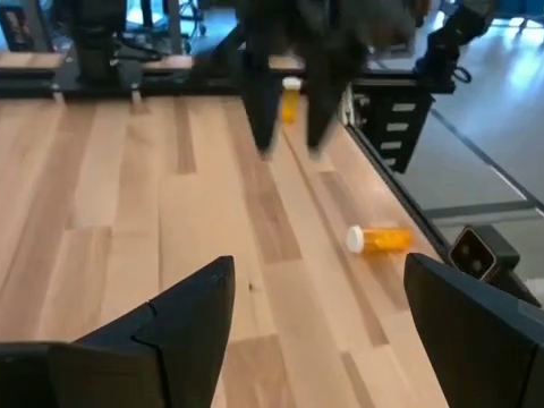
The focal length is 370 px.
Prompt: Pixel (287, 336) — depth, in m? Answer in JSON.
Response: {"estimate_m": 0.29}

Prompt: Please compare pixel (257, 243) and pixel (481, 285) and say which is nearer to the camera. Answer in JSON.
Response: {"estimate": "pixel (481, 285)"}

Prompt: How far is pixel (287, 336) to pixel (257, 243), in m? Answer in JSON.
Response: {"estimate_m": 0.10}

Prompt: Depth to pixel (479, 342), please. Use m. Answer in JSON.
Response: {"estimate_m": 0.07}

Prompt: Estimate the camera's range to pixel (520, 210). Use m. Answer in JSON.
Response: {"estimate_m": 1.83}

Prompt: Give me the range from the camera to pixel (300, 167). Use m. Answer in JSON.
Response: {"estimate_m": 0.48}

